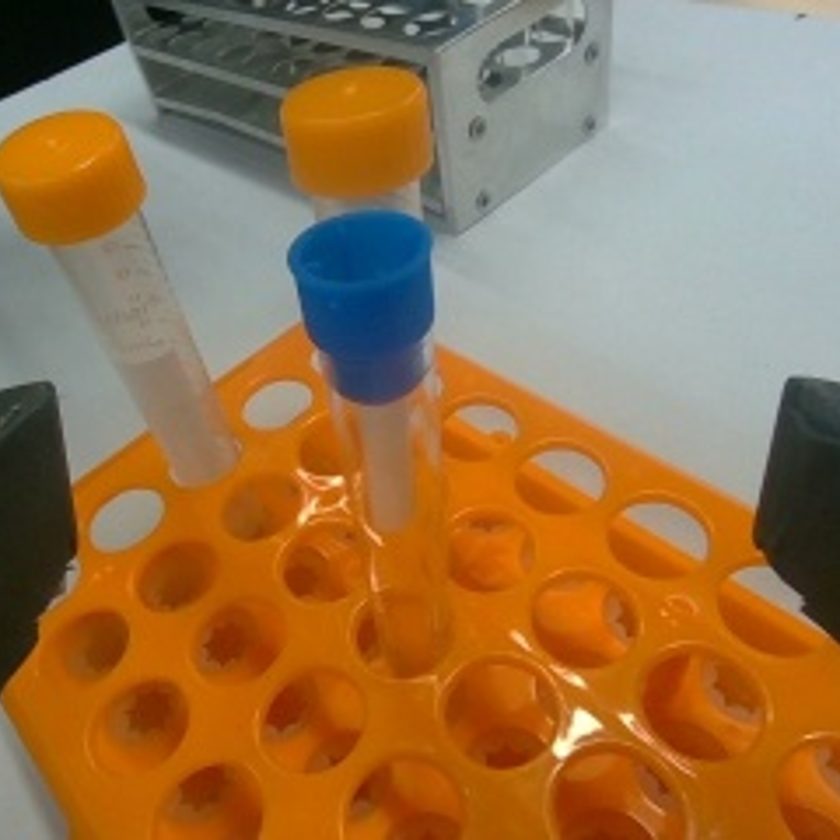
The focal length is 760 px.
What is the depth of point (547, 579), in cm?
14.0
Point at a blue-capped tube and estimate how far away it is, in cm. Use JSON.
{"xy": [362, 253], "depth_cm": 8.8}
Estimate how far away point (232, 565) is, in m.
0.155
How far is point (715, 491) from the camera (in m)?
0.145
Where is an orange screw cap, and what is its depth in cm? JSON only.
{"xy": [64, 166], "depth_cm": 11.0}
